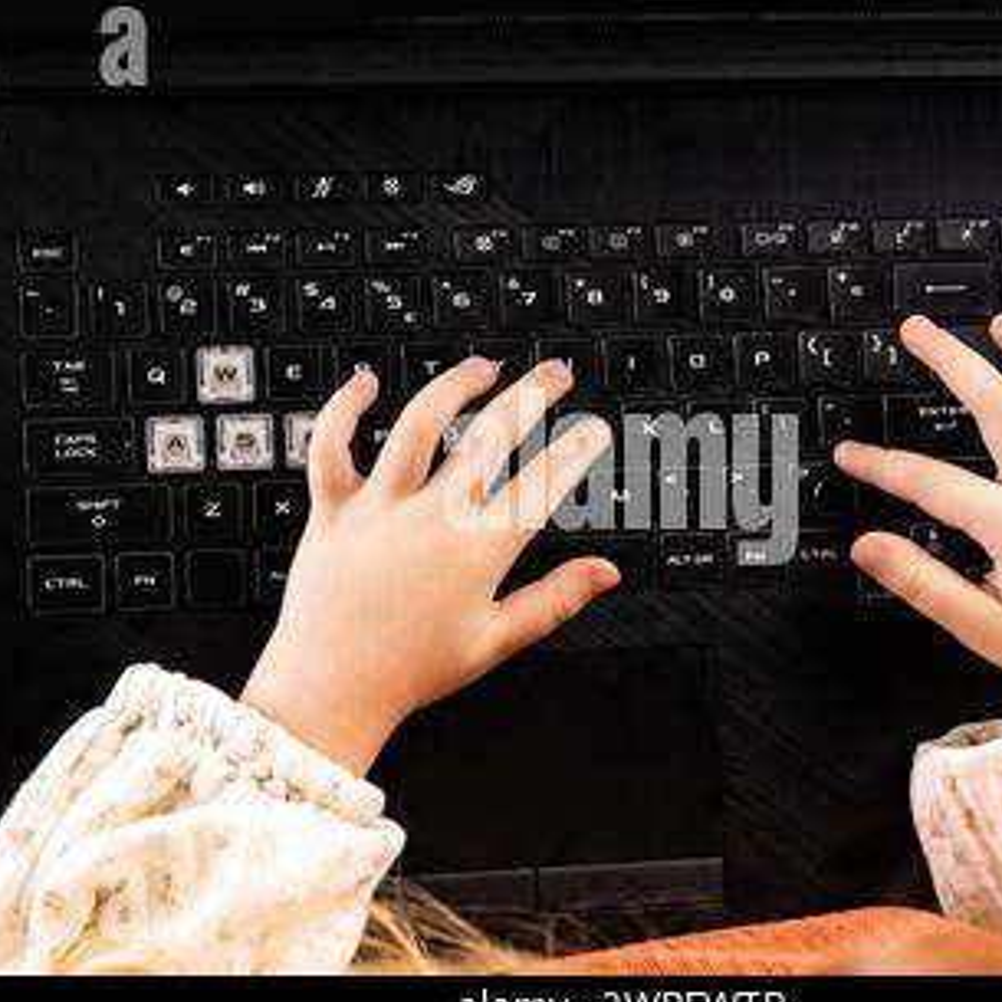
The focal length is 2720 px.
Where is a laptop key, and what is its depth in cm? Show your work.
Location: (100, 514)
Opposite edges: (27, 517), (172, 510)
Apparent span = √((172 − 27)² + (517 − 510)²) = 145 px
Physical span ≈ 3.8 cm
Distance = focal length × physical span ÷ apparent span = 2720 × 3.8 ÷ 145 = 71.3 cm
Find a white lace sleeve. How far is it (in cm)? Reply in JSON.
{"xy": [175, 849], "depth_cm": 66.3}
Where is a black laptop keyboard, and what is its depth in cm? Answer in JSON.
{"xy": [602, 300], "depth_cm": 73.4}
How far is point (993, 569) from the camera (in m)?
0.733
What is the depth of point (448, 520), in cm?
71.7
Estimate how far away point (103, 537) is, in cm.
72.0
